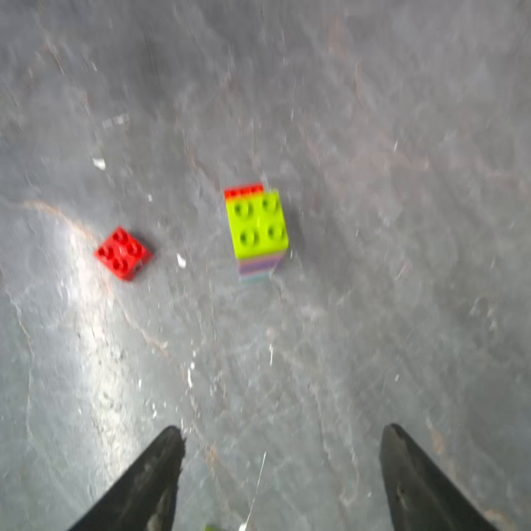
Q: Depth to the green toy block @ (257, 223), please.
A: approx. 173 millimeters
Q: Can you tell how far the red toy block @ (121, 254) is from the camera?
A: approx. 253 millimeters
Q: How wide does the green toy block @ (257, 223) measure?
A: approx. 31 millimeters
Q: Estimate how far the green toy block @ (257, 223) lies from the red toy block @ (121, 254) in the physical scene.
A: approx. 147 millimeters
